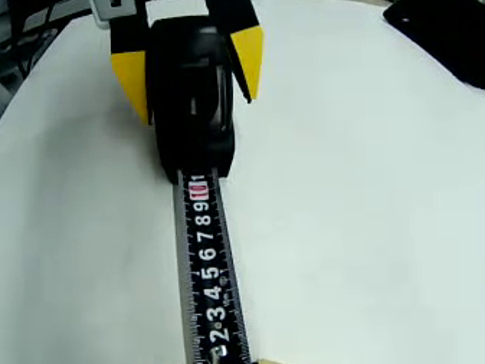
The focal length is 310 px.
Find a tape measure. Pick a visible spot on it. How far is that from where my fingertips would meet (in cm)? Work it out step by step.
Where the fingertips would meet: pixel (224, 362), depth ≈ 12.5 cm
Tape measure: pixel (215, 325), depth ≈ 12.7 cm
Forward = object depth - fingertip depth = 12.7 - 12.5 = 0.2 cm
Right of the fingertips ≈ -0.4 cm
Down from the fingertips ≈ -1.7 cm
Distance = sqrt(forward^2 + right^2 + down^2) = sqrt(0.2^2 + (-0.4)^2 + (-1.7)^2) = 1.8 cm
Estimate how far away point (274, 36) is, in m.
0.312
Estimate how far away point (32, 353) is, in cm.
12.7
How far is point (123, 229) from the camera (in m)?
0.168
